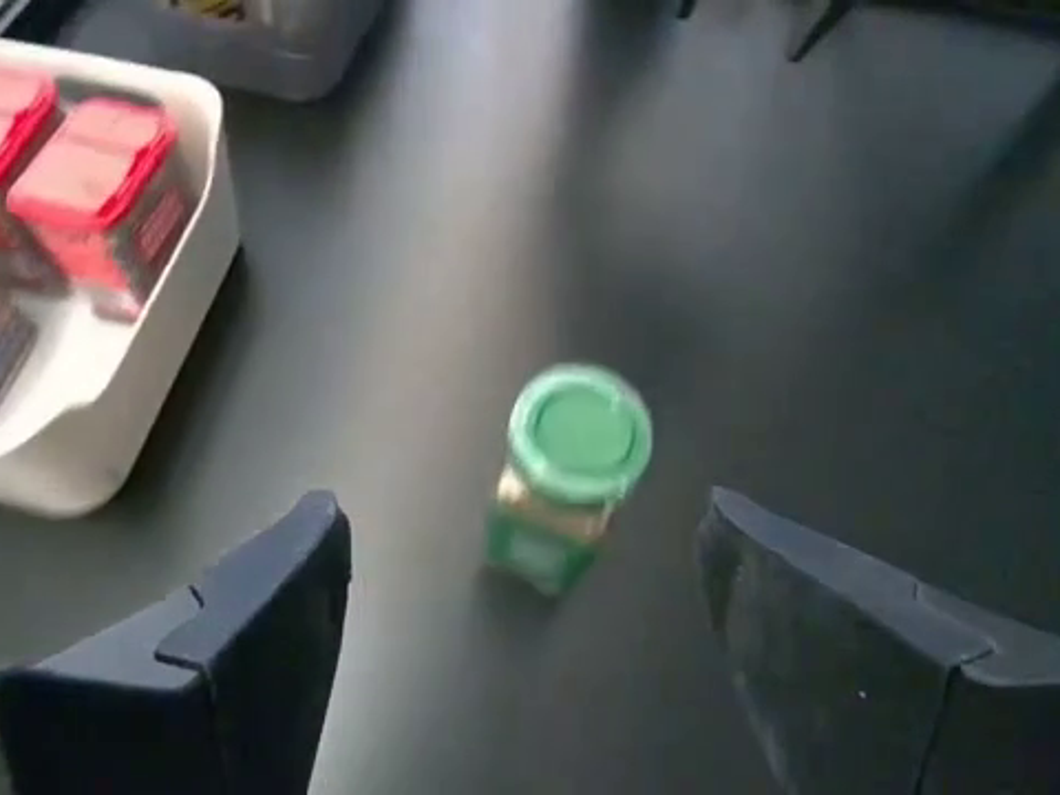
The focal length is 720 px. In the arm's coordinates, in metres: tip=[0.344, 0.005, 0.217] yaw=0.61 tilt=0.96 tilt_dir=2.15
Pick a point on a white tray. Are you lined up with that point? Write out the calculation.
White tray: pixel (73, 442)
Going straight down, the gripper lands at: (455, 756)
Offset right in the image ≈ -0.147 m
Offset up in the image ≈ 0.095 m
Image right, in the arm's axes = (cos(yaw), sin(yaw)) = (cos(0.61), sin(0.61)) = (0.820, 0.573)
Image up, in the arm's axes = (-sin(yaw), cos(yaw)) = (-0.573, 0.820)
Move = offset right × image right + offset up × image up = -0.147 × (0.820, 0.573) + 0.095 × (-0.573, 0.820) = (-0.175, -0.006) m
Target = tip + move = (0.344, 0.005) + (-0.175, -0.006) = (0.169, -0.001) m
Distance to move = √((-0.175)² + (-0.006)²) = 0.175 m
Lined up (within 0.02 m)? 0.175 ≥ 0.02, so no
